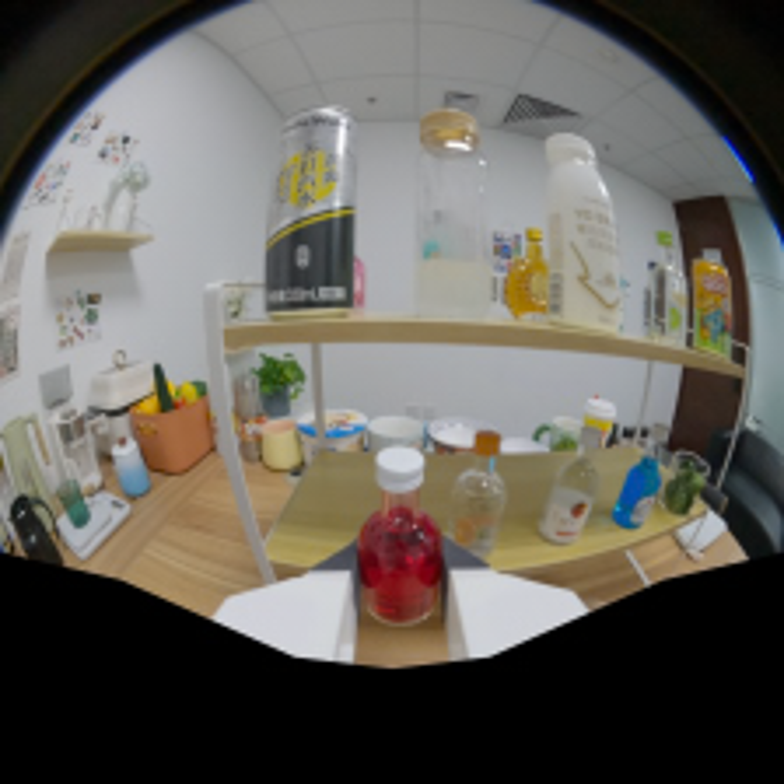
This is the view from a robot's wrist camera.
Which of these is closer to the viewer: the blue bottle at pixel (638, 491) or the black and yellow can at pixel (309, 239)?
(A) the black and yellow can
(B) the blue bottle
A
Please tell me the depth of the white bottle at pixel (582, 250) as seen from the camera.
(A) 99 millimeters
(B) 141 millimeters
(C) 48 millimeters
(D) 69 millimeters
B
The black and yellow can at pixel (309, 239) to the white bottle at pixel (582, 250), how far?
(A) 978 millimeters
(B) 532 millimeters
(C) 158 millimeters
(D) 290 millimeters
C
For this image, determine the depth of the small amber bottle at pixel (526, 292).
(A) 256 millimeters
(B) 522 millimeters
A
